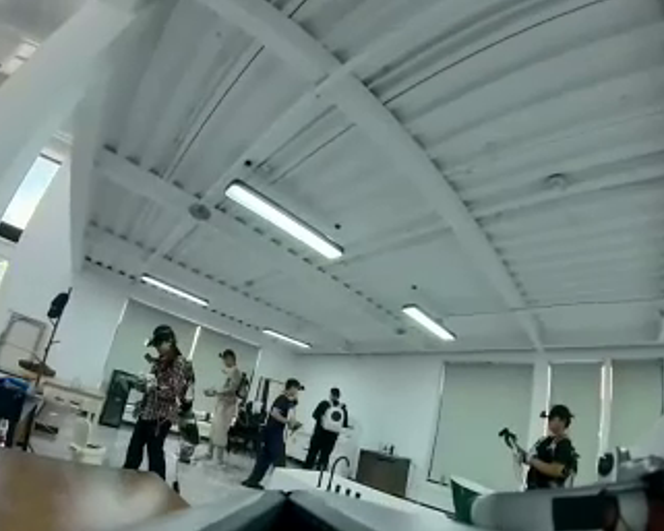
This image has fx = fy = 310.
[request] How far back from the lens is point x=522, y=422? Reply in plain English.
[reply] The distance from the camera to point x=522, y=422 is 3814 mm.
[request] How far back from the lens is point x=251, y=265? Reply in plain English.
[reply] The distance from the camera to point x=251, y=265 is 4070 mm.
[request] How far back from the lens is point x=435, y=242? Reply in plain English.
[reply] The distance from the camera to point x=435, y=242 is 2986 mm.
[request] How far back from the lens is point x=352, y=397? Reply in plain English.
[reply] The distance from the camera to point x=352, y=397 is 5201 mm.
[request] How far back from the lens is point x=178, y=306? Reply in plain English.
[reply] The distance from the camera to point x=178, y=306 is 4820 mm.
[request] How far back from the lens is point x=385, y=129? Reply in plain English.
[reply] The distance from the camera to point x=385, y=129 is 1841 mm.
